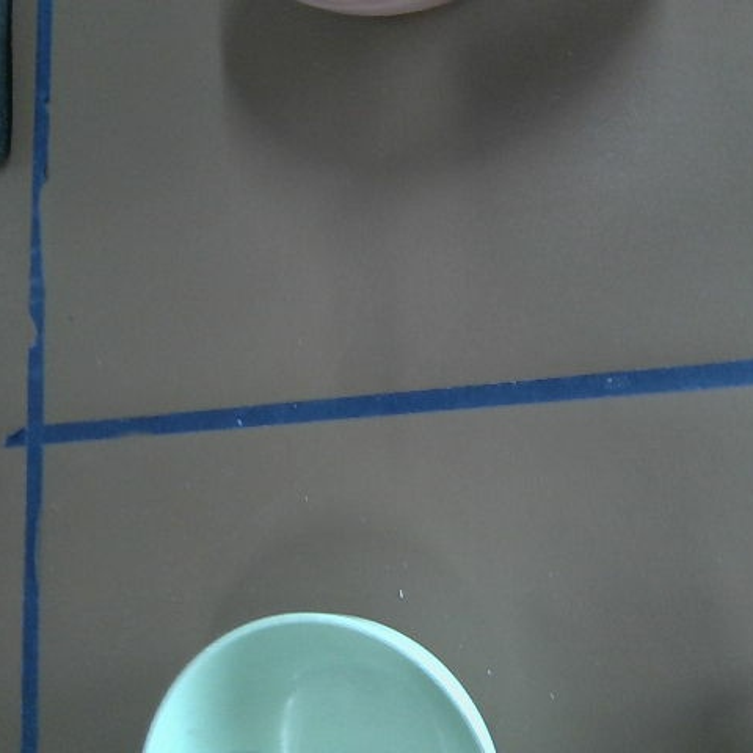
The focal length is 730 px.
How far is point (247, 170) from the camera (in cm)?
34.7
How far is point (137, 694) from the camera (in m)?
0.332
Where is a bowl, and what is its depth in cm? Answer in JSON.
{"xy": [291, 683], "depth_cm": 29.6}
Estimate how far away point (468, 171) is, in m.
0.318
